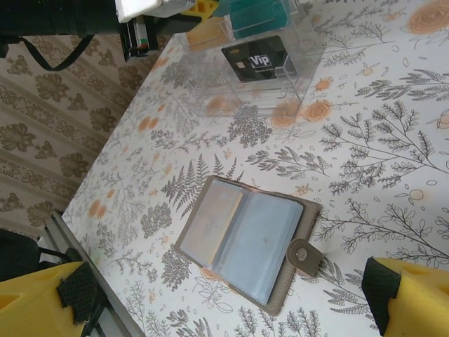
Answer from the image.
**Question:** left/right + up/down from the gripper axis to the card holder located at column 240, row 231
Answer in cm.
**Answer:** You'd move 1.5 cm to the right and 10.8 cm down.

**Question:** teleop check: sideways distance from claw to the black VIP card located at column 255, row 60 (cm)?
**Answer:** 3.6 cm to the right, approximately.

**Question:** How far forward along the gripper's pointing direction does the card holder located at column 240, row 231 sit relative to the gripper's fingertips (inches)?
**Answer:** Approx. 6.3 in.

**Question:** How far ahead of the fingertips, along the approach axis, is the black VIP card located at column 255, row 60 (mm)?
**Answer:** I'd say 293 mm.

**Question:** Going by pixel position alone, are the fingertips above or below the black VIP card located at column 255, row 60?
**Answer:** In the photo, the fingertips are below the black VIP card located at column 255, row 60.

